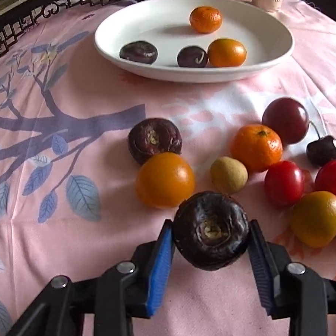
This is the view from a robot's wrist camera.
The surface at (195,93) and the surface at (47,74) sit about 209 mm from each other.
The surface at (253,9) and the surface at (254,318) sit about 395 mm from each other.
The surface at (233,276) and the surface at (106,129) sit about 156 mm from each other.
